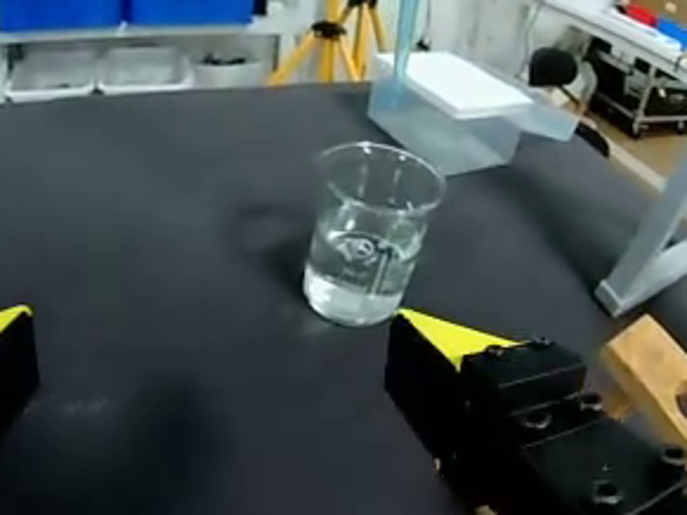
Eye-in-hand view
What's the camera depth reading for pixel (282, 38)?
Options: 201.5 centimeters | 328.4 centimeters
201.5 centimeters
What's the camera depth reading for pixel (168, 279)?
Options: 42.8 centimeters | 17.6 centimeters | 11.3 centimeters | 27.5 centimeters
27.5 centimeters
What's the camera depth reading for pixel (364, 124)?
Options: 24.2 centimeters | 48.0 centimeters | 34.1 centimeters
48.0 centimeters
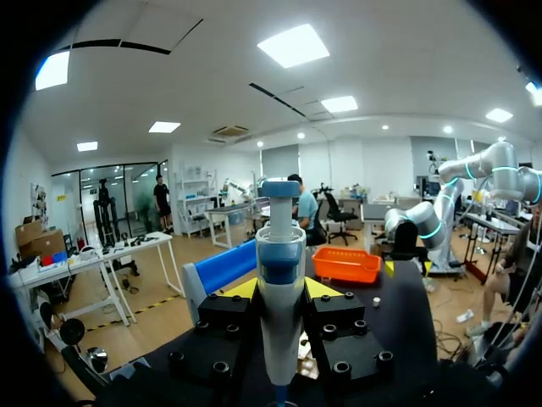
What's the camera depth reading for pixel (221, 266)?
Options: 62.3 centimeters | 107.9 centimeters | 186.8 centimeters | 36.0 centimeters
36.0 centimeters
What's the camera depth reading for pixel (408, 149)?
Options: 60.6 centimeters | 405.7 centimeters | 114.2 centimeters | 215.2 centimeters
405.7 centimeters
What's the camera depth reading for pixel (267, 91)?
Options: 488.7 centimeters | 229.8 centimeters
229.8 centimeters
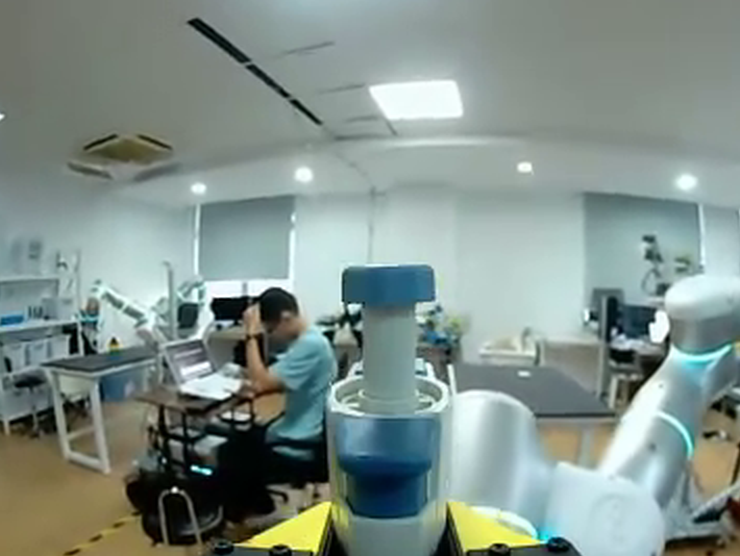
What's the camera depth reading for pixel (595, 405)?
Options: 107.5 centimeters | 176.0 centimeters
176.0 centimeters
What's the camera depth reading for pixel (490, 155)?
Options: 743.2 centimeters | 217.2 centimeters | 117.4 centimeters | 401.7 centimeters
401.7 centimeters
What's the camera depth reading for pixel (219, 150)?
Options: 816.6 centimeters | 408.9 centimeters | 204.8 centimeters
408.9 centimeters
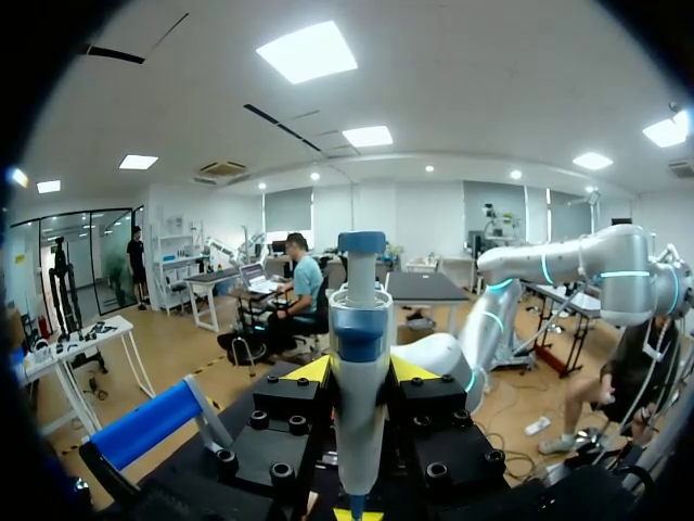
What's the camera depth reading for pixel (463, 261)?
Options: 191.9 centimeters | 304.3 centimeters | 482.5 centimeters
482.5 centimeters
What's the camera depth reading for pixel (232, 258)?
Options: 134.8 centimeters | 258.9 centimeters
258.9 centimeters
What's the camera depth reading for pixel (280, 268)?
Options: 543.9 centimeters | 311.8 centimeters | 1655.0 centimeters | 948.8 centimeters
543.9 centimeters
